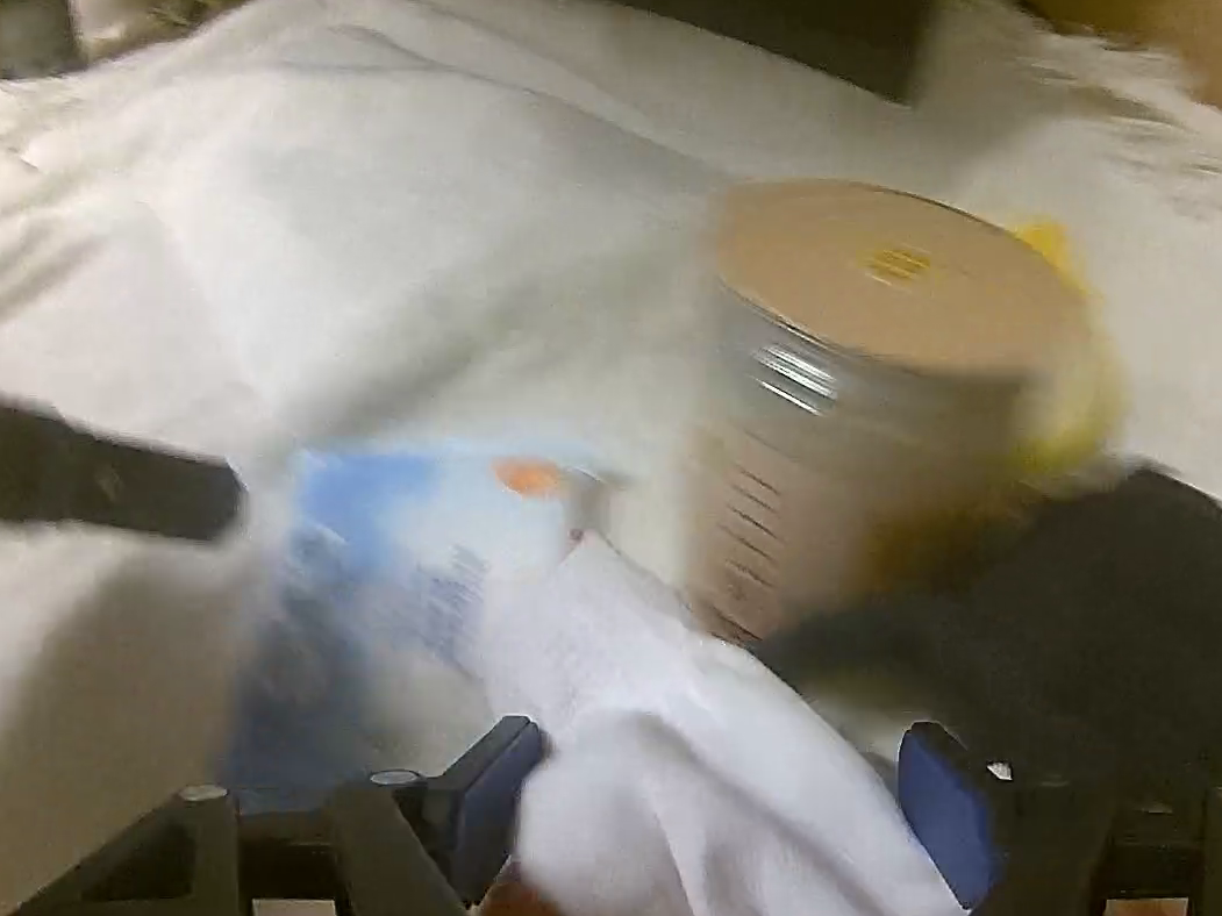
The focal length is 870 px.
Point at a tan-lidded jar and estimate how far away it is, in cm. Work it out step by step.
Location: (891, 327)
Edges: (706, 401), (1020, 428)
Apparent size = √((1020 - 706)² + (428 - 401)²) = 315 px
True size ≈ 6.5 cm
Depth = focal length × true size / apparent size = 870 × 6.5 / 315 = 18.0 cm
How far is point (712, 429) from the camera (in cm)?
18.4
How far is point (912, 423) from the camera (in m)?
0.165
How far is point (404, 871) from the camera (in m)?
0.072
